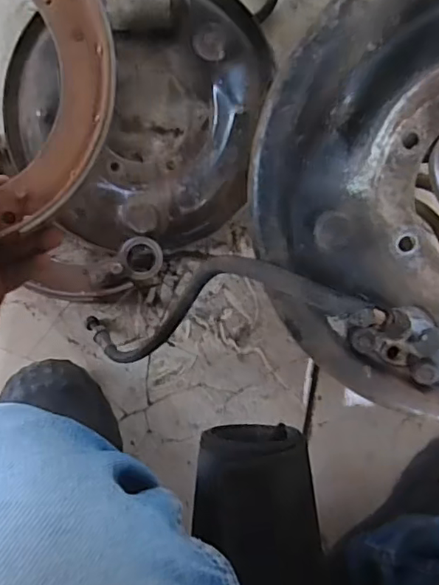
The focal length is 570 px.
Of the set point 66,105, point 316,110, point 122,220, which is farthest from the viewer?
point 122,220

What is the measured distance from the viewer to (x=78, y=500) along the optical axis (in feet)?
0.574

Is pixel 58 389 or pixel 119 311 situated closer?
pixel 58 389

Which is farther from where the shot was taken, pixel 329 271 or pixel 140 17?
pixel 140 17

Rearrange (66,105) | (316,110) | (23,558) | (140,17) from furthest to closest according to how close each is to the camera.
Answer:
(140,17) → (66,105) → (316,110) → (23,558)

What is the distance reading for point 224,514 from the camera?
418mm

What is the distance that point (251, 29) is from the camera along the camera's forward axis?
0.570m

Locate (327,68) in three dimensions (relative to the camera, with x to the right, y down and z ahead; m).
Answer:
(0.057, -0.121, 0.329)

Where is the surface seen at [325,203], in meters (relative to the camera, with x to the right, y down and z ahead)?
(0.060, -0.050, 0.340)

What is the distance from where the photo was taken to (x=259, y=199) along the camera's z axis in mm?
335

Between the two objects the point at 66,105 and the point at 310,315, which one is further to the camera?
the point at 66,105

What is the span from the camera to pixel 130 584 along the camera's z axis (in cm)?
18.0

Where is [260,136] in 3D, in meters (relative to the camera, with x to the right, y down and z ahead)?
(0.022, -0.086, 0.331)

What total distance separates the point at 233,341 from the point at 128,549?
1.429ft

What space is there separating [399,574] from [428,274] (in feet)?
0.965

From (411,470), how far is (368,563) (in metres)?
0.131

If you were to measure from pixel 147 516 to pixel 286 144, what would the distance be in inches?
8.58

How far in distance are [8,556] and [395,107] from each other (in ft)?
0.986

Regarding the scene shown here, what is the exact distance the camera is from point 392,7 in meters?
0.329

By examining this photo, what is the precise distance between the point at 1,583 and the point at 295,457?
0.329 metres

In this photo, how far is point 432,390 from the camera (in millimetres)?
350

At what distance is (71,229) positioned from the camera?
0.583 m

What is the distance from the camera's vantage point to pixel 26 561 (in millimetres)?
157
